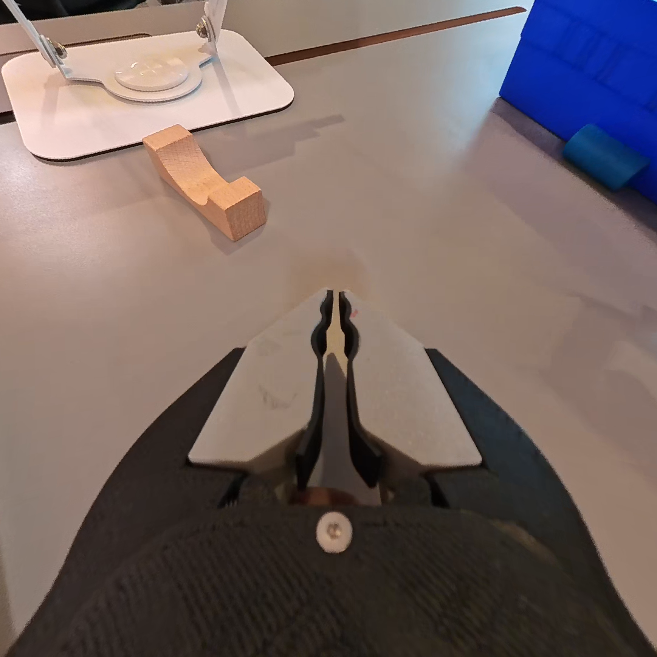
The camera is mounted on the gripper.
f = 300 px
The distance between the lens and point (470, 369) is 7.1 inches.
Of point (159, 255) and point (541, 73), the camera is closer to point (159, 255).
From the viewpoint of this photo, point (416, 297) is 7.9 inches away.
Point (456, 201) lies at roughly 9.7 inches from the camera.
